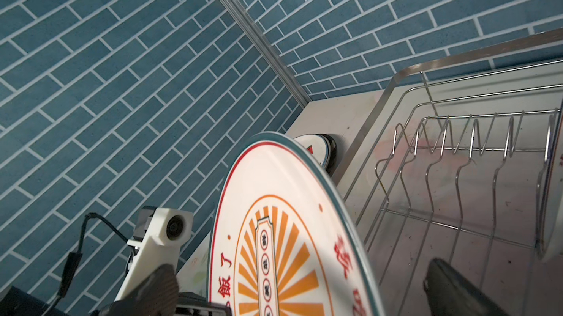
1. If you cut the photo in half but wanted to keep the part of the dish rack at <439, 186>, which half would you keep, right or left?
Right
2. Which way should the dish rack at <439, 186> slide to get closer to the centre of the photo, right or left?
Left
